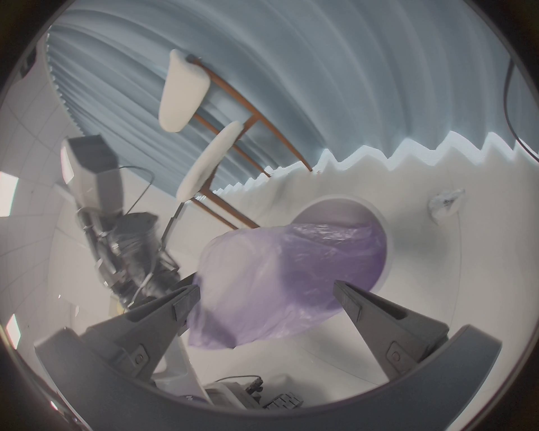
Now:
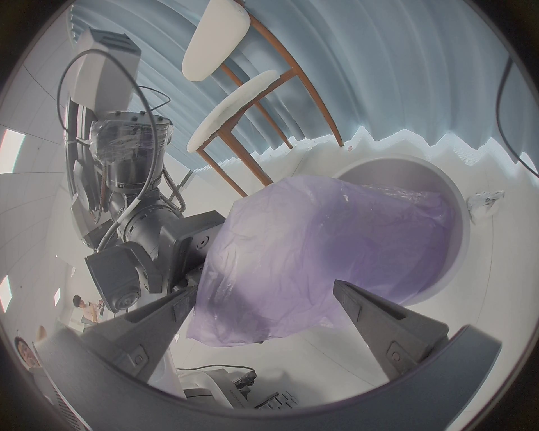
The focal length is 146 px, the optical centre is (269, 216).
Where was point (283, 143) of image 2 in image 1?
[261, 173]
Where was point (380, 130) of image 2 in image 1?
[341, 153]
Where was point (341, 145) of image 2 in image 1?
[310, 170]
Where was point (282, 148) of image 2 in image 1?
[261, 177]
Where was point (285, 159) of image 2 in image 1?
[266, 187]
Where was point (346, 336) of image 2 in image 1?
[331, 338]
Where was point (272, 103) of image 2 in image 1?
[244, 142]
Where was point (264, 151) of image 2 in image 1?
[246, 181]
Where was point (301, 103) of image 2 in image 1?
[269, 139]
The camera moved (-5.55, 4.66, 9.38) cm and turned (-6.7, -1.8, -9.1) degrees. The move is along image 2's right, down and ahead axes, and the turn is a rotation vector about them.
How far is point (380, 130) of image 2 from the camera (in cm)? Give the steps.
Match in image 1: (341, 153)
Lens distortion: too large to triangulate
Estimated depth ≈ 42.1 cm
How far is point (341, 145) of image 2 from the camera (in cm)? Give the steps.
Match in image 1: (310, 170)
Lens distortion: too large to triangulate
Estimated depth ≈ 59.5 cm
